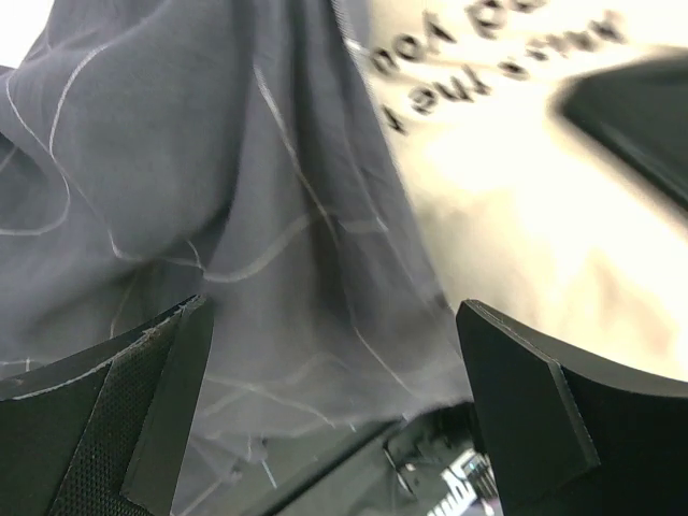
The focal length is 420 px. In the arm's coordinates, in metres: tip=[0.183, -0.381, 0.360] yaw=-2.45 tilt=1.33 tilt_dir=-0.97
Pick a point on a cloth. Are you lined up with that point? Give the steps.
Cloth: at (195, 149)
Where the gripper would land if lowered straight down: (332, 314)
Error right in the picture ≈ -0.054 m
Error up in the picture ≈ 0.035 m
Picture right, in the arm's axes = (cos(yaw), sin(yaw)) = (cos(-2.45), sin(-2.45)) = (-0.770, -0.638)
Picture up, in the arm's axes = (-sin(yaw), cos(yaw)) = (0.638, -0.770)
Move = error right × picture right + error up × picture up = -0.054 × (-0.770, -0.638) + 0.035 × (0.638, -0.770) = (0.064, 0.008) m
New position = tip + move = (0.183, -0.381) + (0.064, 0.008) = (0.247, -0.373) m
Distance to move = √(0.064² + 0.008²) = 0.064 m
Lined up (within 0.02 m)? 0.064 ≥ 0.02, so no
